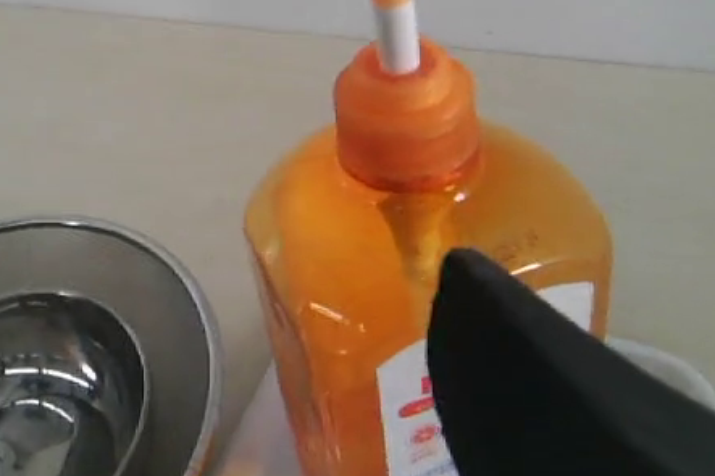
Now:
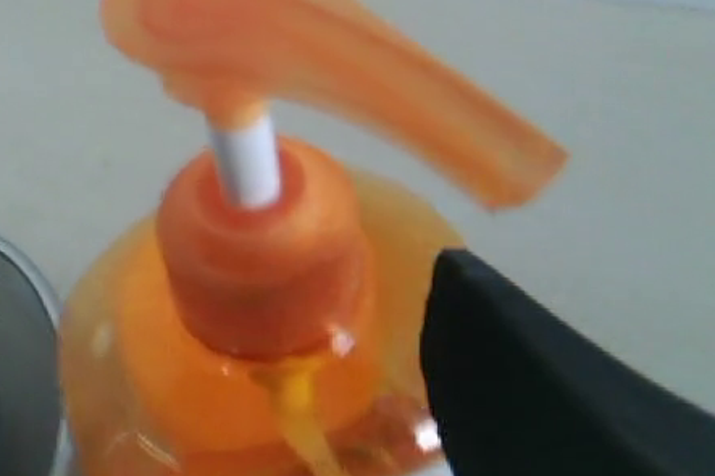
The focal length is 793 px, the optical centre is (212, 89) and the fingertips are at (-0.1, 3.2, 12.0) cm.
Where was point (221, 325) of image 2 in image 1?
[373, 158]
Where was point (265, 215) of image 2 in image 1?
[408, 77]
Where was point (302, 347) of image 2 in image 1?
[429, 183]
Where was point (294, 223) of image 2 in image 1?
[428, 84]
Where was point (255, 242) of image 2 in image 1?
[401, 96]
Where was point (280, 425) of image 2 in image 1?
[410, 243]
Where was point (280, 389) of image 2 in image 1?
[410, 215]
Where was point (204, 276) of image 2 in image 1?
[364, 121]
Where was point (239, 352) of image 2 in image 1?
[384, 181]
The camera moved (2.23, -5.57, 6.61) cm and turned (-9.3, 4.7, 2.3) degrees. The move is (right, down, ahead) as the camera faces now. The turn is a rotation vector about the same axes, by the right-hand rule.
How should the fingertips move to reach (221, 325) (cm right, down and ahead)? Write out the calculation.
Same point in image 1: (373, 158)
Lens distortion: small
Without the rotation = (373, 158) rotated by (9.3, -4.7, -2.3) degrees = (306, 24)
Disparity in y = 24 − 325 = -301 px
Pixels from centre = 24 − 89 = -65 px
Depth = (focal length × move down − pixels from centre × move ahead) ÷ disparity = (793 × (-5.57) − (-65) × 6.61) ÷ (-301) = (-4417.01 − (-429.65)) ÷ (-301) = -3987.36 ÷ (-301) = 13.2 cm
Right of the camera = (x − centre x) × depth ÷ focal length = (221 − 212) × 13.2 ÷ 793 = 0.1 cm
Down from the camera = (y − centre y) × depth ÷ focal length = (325 − 89) × 13.2 ÷ 793 = 3.9 cm
Offset = (right, down, depth) − fingertips = (0.1, 3.9, 13.2) − (-0.1, 3.2, 12.0) = (0.2, 0.7, 1.2) cm
Would closing now pinch that exact spot? maybe
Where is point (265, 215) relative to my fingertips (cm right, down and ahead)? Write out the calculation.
Same point in image 1: (408, 77)
Lens distortion: small
Without the rotation = (408, 77) rotated by (9.3, -4.7, -2.3) degrees = (339, -59)
Disparity in y = -59 − 215 = -274 px
Pixels from centre = -59 − 89 = -148 px
Depth = (focal length × move down − pixels from centre × move ahead) ÷ disparity = (793 × (-5.57) − (-148) × 6.61) ÷ (-274) = (-4417.01 − (-978.28)) ÷ (-274) = -3438.73 ÷ (-274) = 12.6 cm
Right of the camera = (x − centre x) × depth ÷ focal length = (265 − 212) × 12.6 ÷ 793 = 0.8 cm
Down from the camera = (y − centre y) × depth ÷ focal length = (215 − 89) × 12.6 ÷ 793 = 2.0 cm
Offset = (right, down, depth) − fingertips = (0.8, 2.0, 12.6) − (-0.1, 3.2, 12.0) = (0.9, -1.2, 0.6) cm
Would closing now pinch that exact spot? maybe
